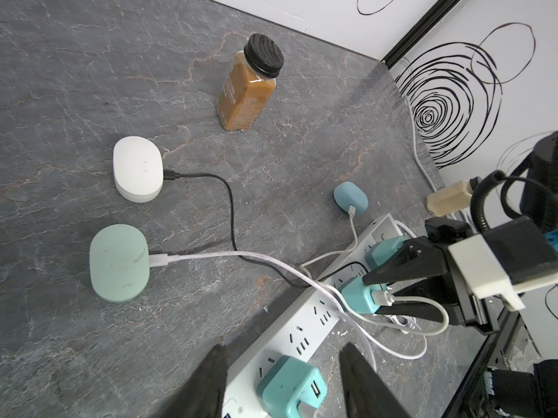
closer to fingertips, the white oval case at pixel (137, 167) vs the mint-green oval earbud case at pixel (118, 261) = the mint-green oval earbud case
TCP correction for the black cap = left 1.8 centimetres; up 11.5 centimetres
gripper tip distance to the long white power strip = 16.8 centimetres
lateral correction for the smaller blue case at pixel (349, 197) = right
camera-to-smaller blue case at pixel (349, 197) distance = 38.7 centimetres
